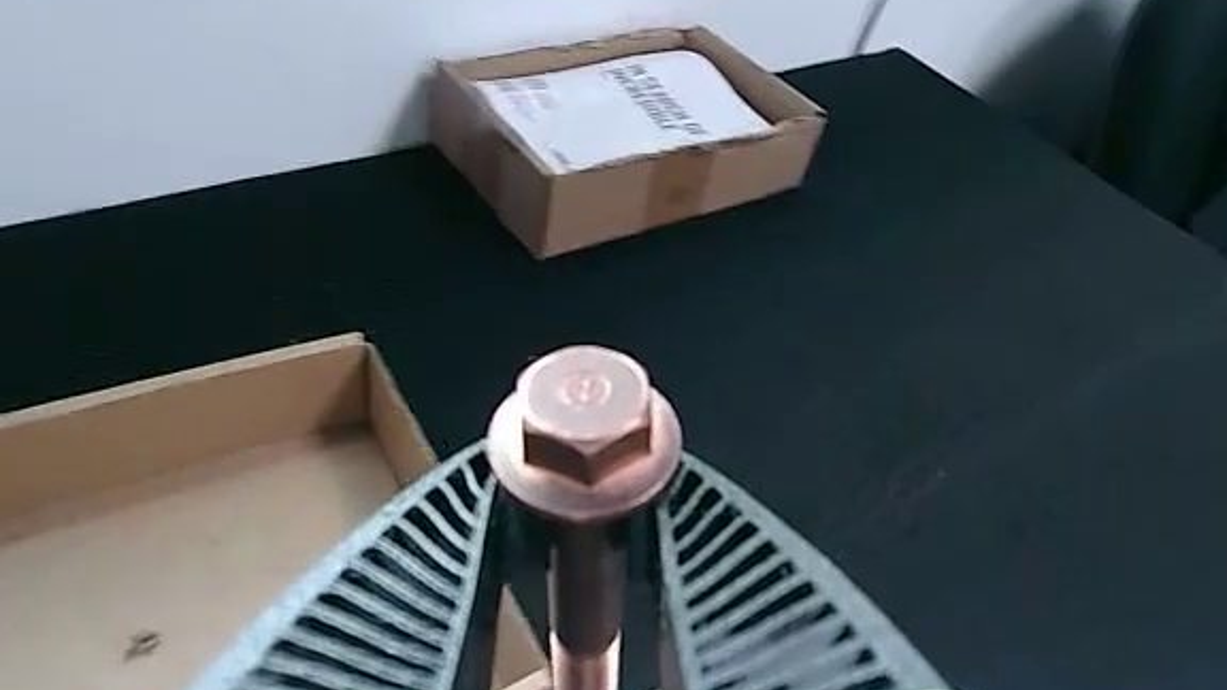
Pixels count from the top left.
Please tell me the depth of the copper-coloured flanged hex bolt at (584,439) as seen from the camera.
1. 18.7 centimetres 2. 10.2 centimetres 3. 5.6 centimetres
2

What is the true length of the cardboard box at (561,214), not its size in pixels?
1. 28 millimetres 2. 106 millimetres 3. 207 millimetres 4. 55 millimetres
3

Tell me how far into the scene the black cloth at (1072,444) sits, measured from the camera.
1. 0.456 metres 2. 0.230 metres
1

